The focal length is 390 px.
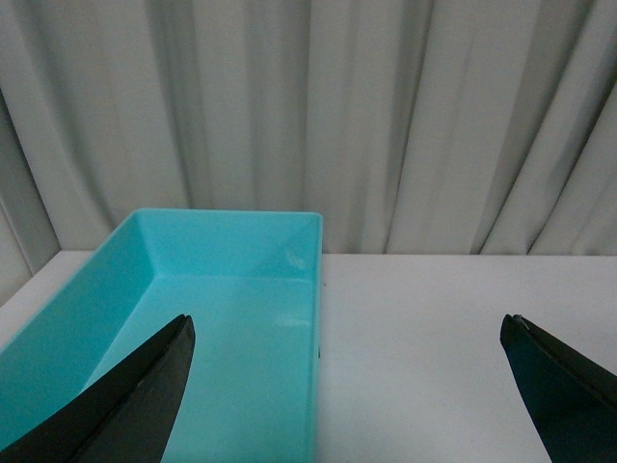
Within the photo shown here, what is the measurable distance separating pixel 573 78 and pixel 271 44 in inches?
13.46

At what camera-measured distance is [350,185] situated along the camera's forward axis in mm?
520

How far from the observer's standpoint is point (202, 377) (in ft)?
1.287

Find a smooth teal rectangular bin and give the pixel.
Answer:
[313, 290]

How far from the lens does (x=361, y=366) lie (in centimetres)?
41.0

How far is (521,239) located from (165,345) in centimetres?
60.0

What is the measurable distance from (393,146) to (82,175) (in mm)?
413

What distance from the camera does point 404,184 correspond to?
20.08 inches

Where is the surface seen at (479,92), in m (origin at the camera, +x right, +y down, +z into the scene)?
(0.196, -0.166, 0.437)

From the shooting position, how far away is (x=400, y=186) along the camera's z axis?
51.3 cm

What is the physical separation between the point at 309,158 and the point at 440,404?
1.042 ft

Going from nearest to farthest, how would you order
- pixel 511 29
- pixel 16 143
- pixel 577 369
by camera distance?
pixel 577 369, pixel 511 29, pixel 16 143

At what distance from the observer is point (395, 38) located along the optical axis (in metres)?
0.417

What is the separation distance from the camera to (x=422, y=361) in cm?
41.8

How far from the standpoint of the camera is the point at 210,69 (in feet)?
1.421

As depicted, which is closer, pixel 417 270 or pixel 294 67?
pixel 294 67

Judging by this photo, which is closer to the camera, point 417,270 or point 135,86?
point 135,86

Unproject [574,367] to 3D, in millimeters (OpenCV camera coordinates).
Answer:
(55, 27, 78)
